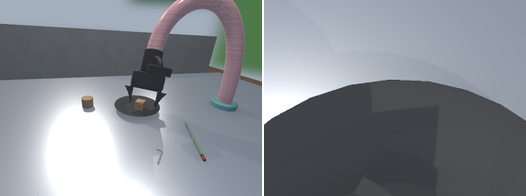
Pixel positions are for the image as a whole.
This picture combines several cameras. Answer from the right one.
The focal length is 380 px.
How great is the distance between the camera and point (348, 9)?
0.15m

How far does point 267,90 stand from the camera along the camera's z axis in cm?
13.1

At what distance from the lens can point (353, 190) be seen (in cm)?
13.0

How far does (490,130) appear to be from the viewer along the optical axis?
13.9 cm

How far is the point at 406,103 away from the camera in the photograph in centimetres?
13.0

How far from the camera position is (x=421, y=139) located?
134 millimetres

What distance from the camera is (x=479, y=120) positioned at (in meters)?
0.14
